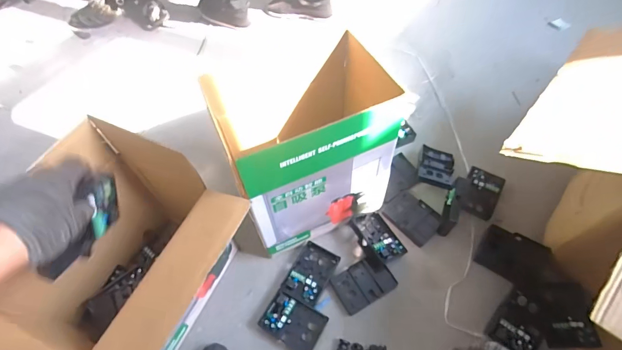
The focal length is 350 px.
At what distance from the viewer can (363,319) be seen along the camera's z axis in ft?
2.42

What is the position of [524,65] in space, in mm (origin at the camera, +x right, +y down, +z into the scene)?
(660, -338, 1088)

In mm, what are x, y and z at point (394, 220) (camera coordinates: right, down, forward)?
(197, 107, 839)

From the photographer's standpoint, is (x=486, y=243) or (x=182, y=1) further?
(x=182, y=1)

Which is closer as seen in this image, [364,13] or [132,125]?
[132,125]

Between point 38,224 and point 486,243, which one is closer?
point 38,224

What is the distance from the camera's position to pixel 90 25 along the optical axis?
1.27 m

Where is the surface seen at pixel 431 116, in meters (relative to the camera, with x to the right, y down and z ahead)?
(0.346, -0.169, 1.013)

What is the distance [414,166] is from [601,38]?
472 millimetres

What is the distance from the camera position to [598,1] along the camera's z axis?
1.33 meters

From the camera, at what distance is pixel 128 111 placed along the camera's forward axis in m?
1.11

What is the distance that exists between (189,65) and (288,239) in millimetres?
742

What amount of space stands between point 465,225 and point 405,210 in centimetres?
14.8

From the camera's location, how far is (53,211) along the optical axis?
34.2cm

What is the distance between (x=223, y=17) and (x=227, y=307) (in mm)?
961

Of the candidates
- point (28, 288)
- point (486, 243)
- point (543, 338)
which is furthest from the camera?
point (486, 243)

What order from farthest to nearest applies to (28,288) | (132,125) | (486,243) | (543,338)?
(132,125) → (486,243) → (543,338) → (28,288)

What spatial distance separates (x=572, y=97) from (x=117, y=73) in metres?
1.27

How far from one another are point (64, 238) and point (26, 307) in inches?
12.31

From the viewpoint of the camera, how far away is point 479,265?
0.79 m

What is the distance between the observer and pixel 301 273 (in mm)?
784

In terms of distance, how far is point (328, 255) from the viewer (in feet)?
2.64

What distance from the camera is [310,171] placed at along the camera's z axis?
0.61 meters
